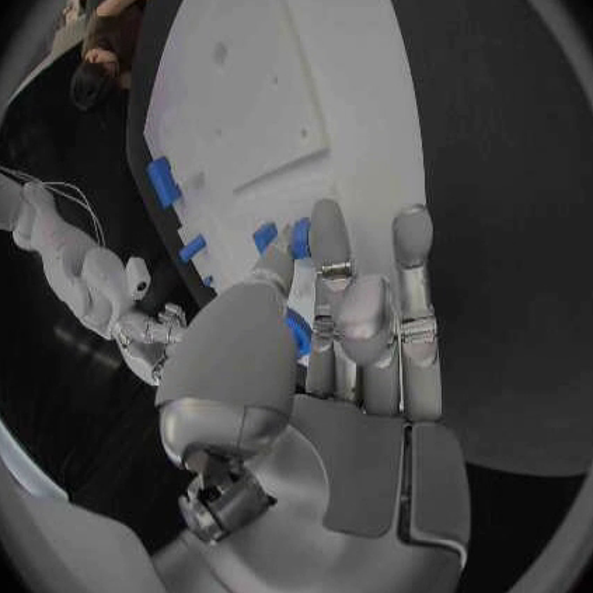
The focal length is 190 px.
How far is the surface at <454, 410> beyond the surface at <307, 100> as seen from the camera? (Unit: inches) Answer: 2.9
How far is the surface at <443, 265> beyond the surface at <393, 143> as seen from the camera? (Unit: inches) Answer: 0.8
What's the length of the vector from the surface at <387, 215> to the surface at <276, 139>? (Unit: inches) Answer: 3.5
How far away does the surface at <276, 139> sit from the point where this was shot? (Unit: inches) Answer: 4.7
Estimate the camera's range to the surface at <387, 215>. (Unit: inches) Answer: 4.6
